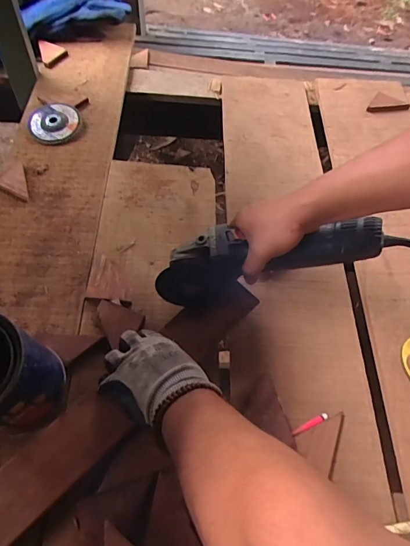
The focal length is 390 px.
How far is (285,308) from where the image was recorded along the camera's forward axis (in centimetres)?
56.0

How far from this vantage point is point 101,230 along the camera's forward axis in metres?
0.61

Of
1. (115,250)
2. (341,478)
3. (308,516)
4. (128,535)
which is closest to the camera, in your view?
(308,516)

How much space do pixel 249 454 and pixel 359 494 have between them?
0.32m

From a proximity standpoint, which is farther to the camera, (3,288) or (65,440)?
(3,288)

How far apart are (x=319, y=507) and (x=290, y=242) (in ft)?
1.07

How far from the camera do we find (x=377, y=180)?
38.9 cm

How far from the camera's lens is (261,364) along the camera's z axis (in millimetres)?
508

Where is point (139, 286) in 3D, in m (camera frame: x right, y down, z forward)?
(-0.094, 0.019, 0.558)

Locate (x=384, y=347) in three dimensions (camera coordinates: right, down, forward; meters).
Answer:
(0.248, 0.103, 0.538)

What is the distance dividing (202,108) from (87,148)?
0.29m

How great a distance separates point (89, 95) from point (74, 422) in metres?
0.63

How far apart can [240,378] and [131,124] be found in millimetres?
730

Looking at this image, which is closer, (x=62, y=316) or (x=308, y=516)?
(x=308, y=516)

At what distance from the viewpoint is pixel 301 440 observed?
0.46 meters

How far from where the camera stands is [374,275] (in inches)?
23.43

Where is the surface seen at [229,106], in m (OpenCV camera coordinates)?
(0.049, -0.341, 0.792)

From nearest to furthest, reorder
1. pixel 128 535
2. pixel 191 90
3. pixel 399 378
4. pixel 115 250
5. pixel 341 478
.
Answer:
1. pixel 128 535
2. pixel 341 478
3. pixel 399 378
4. pixel 115 250
5. pixel 191 90

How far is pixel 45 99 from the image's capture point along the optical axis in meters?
0.76

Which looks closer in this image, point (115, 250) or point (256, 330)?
point (256, 330)

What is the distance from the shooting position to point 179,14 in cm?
234.2

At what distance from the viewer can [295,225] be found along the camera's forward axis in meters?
0.44

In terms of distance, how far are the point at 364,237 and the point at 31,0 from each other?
3.059 ft
